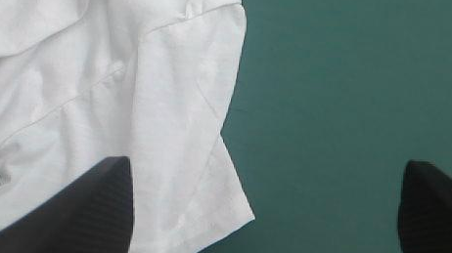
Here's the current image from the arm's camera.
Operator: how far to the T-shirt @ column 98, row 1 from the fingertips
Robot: 10.9 inches
